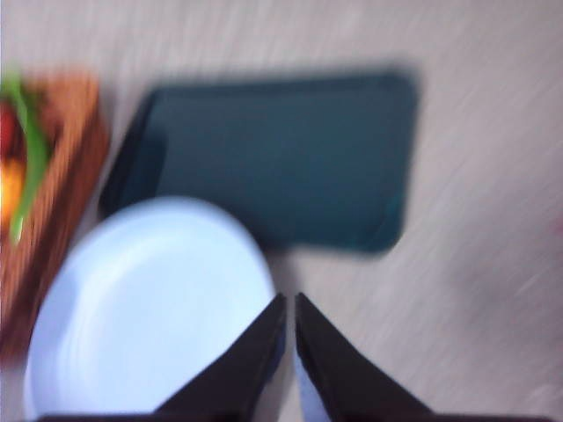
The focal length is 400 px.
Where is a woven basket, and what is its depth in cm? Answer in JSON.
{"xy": [30, 263], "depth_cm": 30.5}
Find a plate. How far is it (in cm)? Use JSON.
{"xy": [167, 281], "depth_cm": 30.8}
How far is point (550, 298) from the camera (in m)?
0.222
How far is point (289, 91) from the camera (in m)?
0.335
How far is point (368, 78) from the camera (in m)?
0.316
